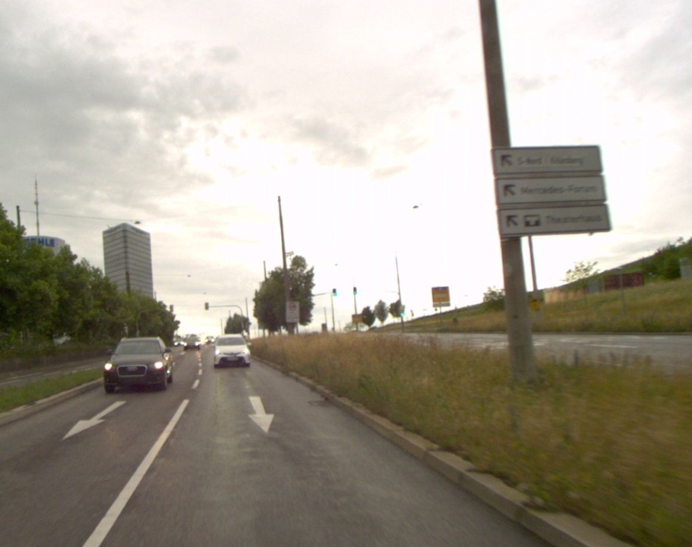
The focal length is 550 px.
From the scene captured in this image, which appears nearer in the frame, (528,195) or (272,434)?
(272,434)

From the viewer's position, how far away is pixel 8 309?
32113 millimetres

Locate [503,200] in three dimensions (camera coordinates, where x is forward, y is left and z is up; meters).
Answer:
(10.12, -2.46, 1.16)

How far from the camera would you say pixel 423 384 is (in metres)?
10.2

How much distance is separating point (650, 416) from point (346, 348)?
41.1 ft

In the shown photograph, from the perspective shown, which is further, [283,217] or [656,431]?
[283,217]

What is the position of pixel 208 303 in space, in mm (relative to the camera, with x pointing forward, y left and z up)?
(74838, 19778, -4174)

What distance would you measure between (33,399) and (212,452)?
7.77 metres

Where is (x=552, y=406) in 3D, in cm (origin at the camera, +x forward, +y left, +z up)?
(739, -247, -170)

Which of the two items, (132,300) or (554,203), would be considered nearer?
(554,203)

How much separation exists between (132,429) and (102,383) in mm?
8989

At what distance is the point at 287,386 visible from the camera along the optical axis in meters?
16.0

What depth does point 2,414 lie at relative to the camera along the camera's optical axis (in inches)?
389

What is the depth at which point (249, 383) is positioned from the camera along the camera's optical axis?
55.4 feet

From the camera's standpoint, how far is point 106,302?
53117mm

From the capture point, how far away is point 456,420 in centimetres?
847

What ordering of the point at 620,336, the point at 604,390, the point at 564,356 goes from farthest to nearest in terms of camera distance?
the point at 620,336
the point at 564,356
the point at 604,390

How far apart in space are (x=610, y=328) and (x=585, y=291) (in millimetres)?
33806

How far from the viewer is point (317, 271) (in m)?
51.0

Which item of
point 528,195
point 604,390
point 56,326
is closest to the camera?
point 604,390

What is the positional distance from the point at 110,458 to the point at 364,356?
11173 millimetres

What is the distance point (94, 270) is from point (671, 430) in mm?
47262

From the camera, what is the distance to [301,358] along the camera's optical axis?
2148 cm
